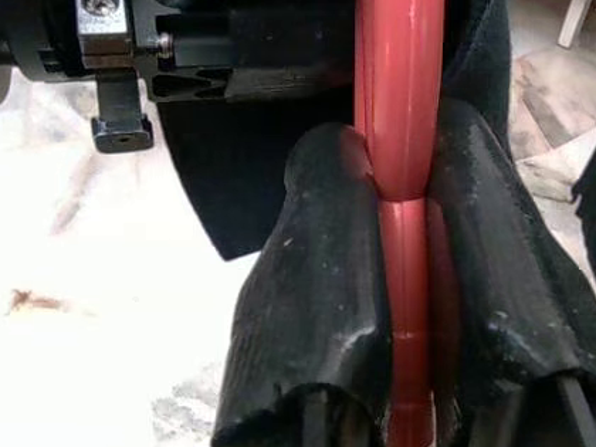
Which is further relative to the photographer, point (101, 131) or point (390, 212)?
point (101, 131)

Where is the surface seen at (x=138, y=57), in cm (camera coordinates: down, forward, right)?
(-3.5, 12.1, -3.3)

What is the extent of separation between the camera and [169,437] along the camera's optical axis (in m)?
0.815

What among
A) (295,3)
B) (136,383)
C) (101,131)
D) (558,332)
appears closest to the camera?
(558,332)

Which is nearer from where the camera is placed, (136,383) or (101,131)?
(101,131)

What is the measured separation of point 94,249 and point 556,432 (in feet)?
3.171

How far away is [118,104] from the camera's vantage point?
0.447ft

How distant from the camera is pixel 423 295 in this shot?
7.5cm

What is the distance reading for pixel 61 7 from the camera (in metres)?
0.116

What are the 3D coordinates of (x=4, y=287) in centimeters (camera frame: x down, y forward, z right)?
(9.8, 94.1, -45.3)

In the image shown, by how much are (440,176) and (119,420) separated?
851 millimetres

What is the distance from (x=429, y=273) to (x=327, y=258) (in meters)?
0.019

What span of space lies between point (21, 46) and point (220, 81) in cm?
4.0

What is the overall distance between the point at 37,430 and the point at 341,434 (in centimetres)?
88.6

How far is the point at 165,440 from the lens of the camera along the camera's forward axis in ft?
2.673

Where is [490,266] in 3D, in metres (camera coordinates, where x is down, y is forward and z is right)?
(0.005, 0.061, 0.021)

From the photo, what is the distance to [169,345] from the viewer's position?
87.7cm

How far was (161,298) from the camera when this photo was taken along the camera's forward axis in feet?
2.985

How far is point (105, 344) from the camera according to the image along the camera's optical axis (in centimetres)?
88.9

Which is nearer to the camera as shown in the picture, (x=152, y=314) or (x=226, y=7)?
(x=226, y=7)

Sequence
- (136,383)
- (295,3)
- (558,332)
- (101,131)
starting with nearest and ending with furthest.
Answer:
(558,332)
(295,3)
(101,131)
(136,383)

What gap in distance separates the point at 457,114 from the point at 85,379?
2.889 ft

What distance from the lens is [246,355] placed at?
0.064m
